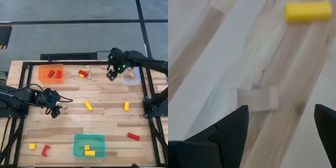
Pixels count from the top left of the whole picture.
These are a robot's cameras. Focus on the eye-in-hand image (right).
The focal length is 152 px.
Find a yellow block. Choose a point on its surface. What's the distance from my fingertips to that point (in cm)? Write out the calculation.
Where the fingertips would meet: pixel (281, 111), depth ~ 11.0 cm
Yellow block: pixel (308, 10), depth ~ 24.1 cm
Ahead = object depth - fingertip depth = 24.1 - 11.0 = 13.1 cm
Right of the fingertips ~ 5.5 cm
Down from the fingertips ~ -13.9 cm
Total distance = sqrt(ahead**2 + right**2 + down**2) = sqrt(13.1**2 + 5.5**2 + (-13.9)**2) = 19.9 cm
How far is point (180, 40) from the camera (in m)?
0.232
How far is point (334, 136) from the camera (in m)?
0.079
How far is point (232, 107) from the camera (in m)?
0.214
